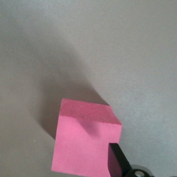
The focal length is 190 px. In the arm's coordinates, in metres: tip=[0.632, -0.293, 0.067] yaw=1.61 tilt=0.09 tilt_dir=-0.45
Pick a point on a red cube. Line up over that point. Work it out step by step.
Red cube: pixel (85, 145)
Spot straight below the gripper: (55, 145)
Gap right in the image: about 0.028 m
Gap up in the image: about 0.001 m
Image right, in the arm's axes = (cos(yaw), sin(yaw)) = (cos(1.61), sin(1.61)) = (-0.039, 0.999)
Image up, in the arm's axes = (-sin(yaw), cos(yaw)) = (-0.999, -0.039)
Move = gap right * image right + gap up * image up = 0.028 * (-0.039, 0.999) + 0.001 * (-0.999, -0.039) = (-0.002, 0.028) m
New position = tip + move = (0.632, -0.293) + (-0.002, 0.028) = (0.630, -0.265) m
Length of the move = sqrt((-0.002)^2 + 0.028^2) = 0.028 m
Lined up to begin with (within 0.02 m)? 0.028 >= 0.02, so no
